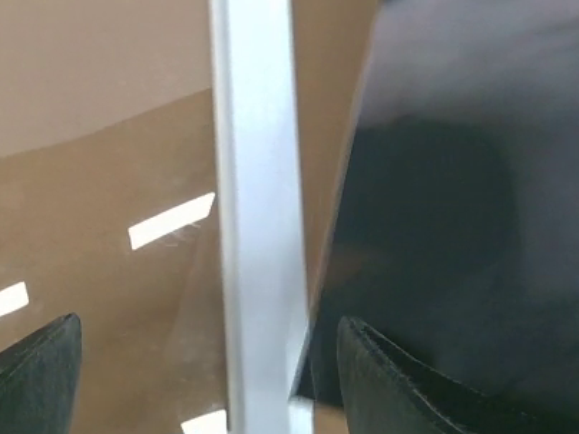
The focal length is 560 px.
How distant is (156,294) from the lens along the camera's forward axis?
0.23 meters

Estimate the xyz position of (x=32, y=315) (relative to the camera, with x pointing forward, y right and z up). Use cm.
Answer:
(20.9, -10.1, -3.9)

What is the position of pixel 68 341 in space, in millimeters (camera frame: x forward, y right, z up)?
(130, -54, -30)

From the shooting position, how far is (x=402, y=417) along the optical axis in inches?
3.68

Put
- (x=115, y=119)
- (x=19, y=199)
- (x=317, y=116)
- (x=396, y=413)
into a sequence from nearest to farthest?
(x=396, y=413)
(x=19, y=199)
(x=115, y=119)
(x=317, y=116)

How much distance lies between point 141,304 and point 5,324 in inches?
2.10

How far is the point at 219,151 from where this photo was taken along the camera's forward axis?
0.826 ft

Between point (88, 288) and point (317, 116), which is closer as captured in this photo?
point (88, 288)

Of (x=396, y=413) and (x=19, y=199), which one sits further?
(x=19, y=199)

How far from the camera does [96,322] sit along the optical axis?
0.22 metres

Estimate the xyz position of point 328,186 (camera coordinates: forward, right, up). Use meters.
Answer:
(0.271, 0.018, 0.014)

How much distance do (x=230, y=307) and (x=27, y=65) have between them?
0.13 m

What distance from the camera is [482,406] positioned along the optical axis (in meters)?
0.09

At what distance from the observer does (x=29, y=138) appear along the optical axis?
22.0cm

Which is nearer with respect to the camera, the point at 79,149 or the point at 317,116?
the point at 79,149

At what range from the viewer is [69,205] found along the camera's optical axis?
22.2cm

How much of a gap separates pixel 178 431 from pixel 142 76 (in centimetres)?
15.2

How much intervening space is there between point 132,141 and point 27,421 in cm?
15.3

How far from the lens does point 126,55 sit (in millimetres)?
242

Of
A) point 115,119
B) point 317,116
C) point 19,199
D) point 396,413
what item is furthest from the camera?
point 317,116

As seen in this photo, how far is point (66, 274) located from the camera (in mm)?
217

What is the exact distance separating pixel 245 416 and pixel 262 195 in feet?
0.30

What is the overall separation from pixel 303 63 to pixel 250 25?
0.04 metres
